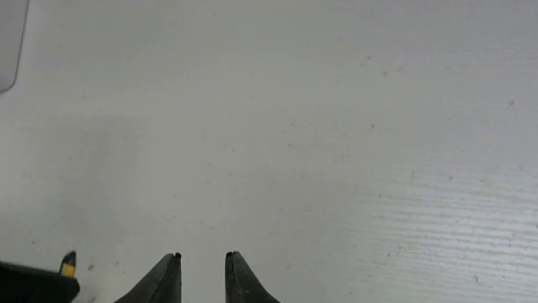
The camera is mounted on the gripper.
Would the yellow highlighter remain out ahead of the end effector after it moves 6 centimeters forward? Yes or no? yes
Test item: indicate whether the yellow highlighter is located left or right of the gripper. Measured against the claw, the yellow highlighter lies left.
